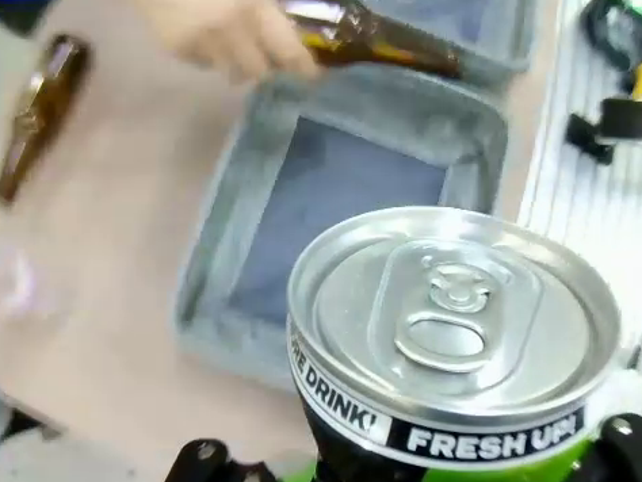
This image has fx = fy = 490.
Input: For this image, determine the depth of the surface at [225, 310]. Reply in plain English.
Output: The camera is 42.6 centimeters from the surface at [225, 310].
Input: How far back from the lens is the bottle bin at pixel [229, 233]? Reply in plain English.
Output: Roughly 44.3 centimeters.
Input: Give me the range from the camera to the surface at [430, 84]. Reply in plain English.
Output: Roughly 40.9 centimeters.
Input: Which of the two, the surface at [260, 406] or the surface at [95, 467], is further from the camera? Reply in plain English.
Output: The more distant is the surface at [95, 467].
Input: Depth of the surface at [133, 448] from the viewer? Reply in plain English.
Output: It's about 41.0 centimeters away.
